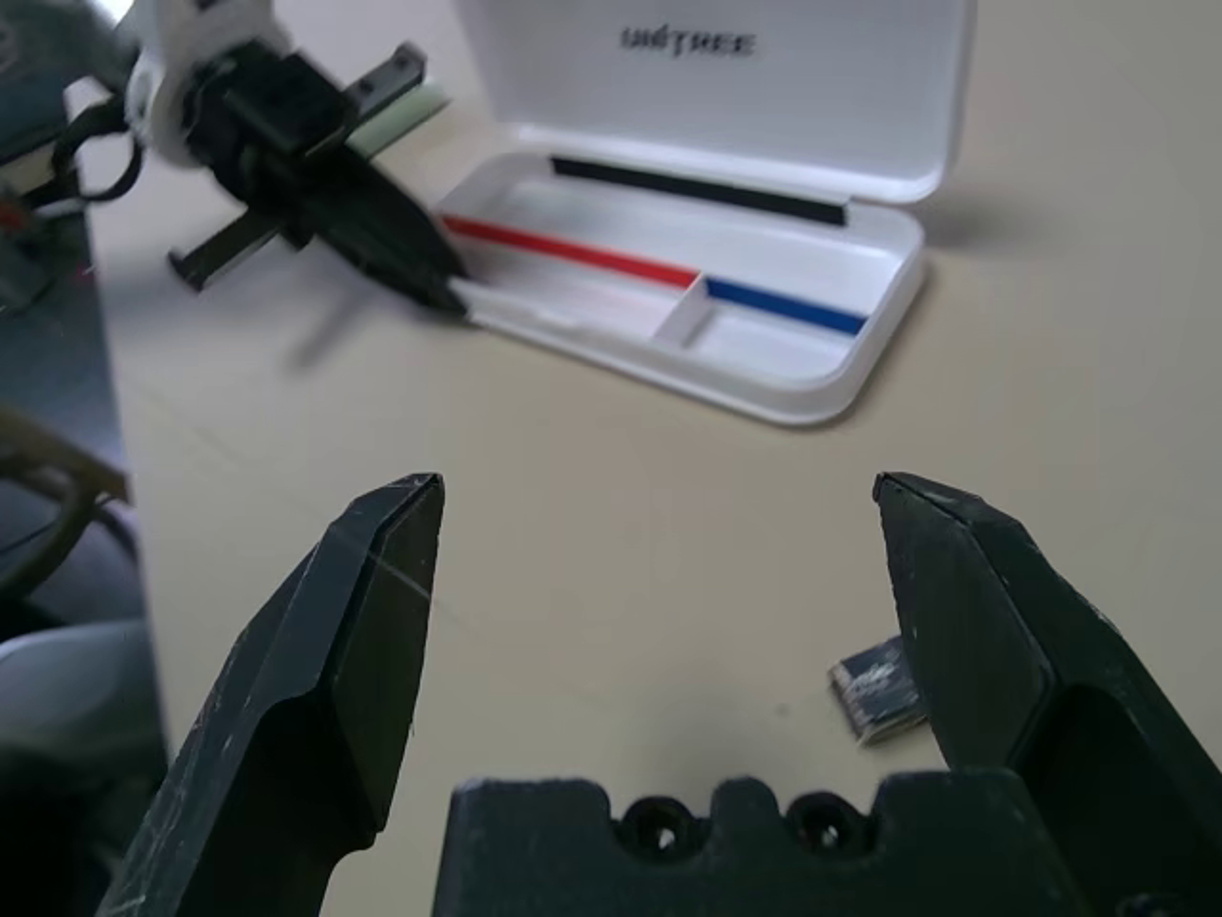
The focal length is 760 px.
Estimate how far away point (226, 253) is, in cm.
30.9
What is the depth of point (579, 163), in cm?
33.5
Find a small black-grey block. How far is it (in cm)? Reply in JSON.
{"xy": [881, 686], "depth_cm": 16.7}
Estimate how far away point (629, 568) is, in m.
0.214
